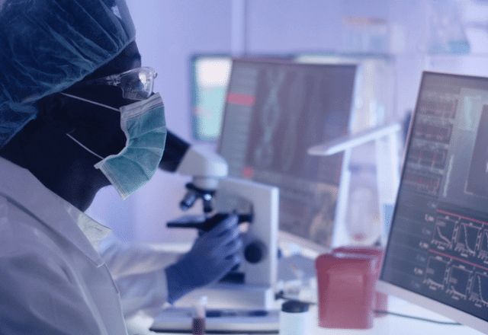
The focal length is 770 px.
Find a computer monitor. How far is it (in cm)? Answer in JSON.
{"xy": [287, 138], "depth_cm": 137.4}
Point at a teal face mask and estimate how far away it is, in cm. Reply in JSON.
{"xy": [136, 145], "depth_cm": 105.8}
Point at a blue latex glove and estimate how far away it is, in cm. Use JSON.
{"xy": [206, 260], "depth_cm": 121.8}
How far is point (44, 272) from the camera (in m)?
0.908
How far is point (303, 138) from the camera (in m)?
1.346
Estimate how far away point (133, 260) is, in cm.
138.4
